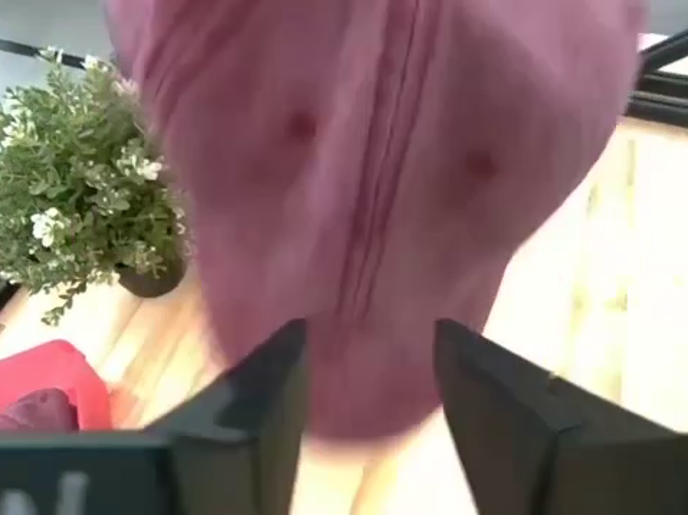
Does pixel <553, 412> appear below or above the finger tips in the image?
below
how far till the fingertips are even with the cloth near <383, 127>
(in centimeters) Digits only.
2.8
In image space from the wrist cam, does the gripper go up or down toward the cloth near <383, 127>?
up
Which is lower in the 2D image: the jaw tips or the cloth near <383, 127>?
the jaw tips
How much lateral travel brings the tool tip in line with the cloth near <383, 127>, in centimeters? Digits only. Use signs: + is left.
-0.3
